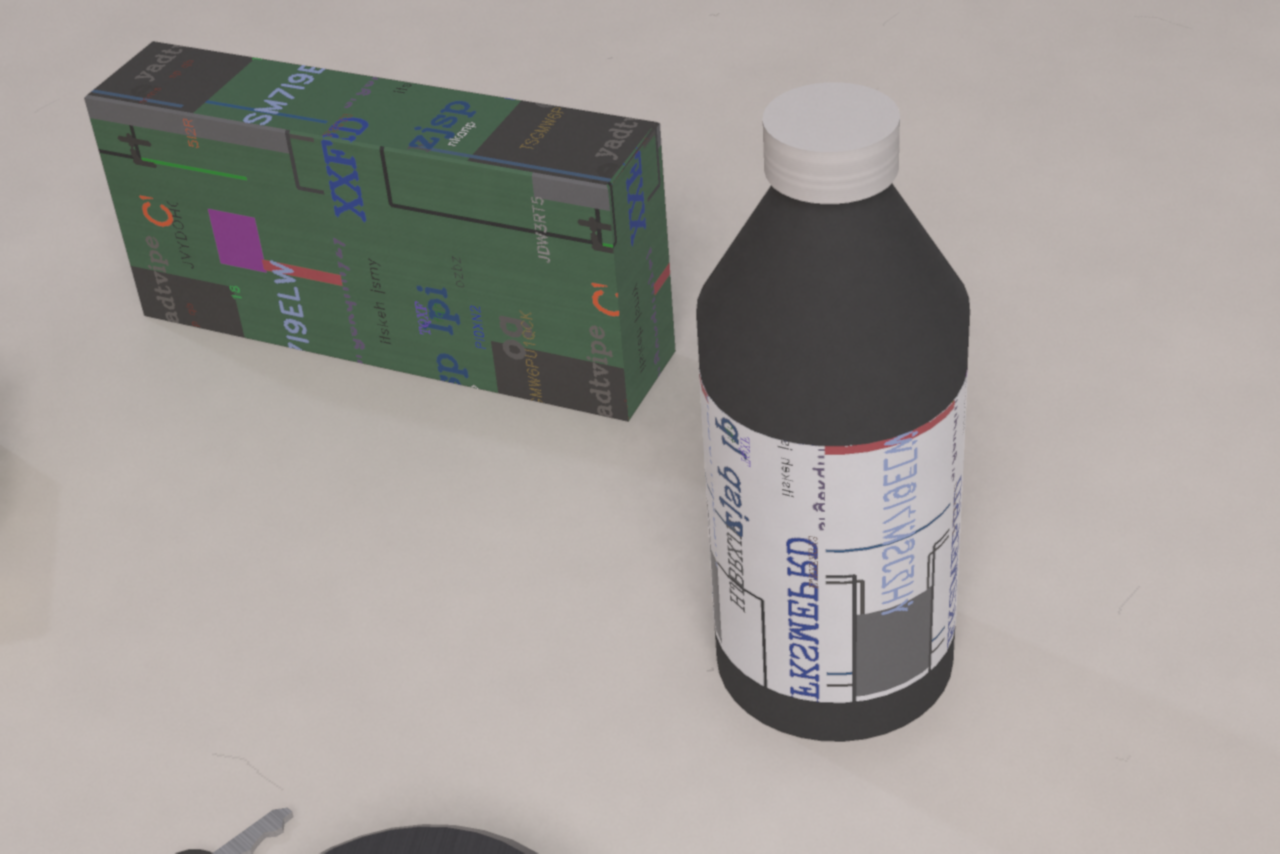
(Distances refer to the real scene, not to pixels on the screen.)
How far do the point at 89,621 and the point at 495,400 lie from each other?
14.6 cm

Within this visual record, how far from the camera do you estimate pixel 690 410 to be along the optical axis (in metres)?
0.62

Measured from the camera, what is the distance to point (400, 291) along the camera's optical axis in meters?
0.63

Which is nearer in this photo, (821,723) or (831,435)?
(831,435)

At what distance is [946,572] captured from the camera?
19.49 inches

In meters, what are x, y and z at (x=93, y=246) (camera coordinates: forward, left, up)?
(0.722, 0.200, 0.066)

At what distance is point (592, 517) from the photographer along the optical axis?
0.59m

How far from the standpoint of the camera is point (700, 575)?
565 millimetres

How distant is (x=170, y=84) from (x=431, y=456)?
14.7 centimetres

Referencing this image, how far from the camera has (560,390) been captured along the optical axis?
24.58 inches

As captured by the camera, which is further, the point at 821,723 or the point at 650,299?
the point at 650,299

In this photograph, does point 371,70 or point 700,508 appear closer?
point 700,508

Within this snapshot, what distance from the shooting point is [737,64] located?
796 millimetres

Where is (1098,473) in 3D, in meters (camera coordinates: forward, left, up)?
(0.588, -0.136, -0.014)

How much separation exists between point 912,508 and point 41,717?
0.25 metres

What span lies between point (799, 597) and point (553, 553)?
0.11 meters

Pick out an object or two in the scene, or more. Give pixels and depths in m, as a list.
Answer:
- bottle [833, 431]: 0.448 m

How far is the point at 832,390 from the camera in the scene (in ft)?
1.45
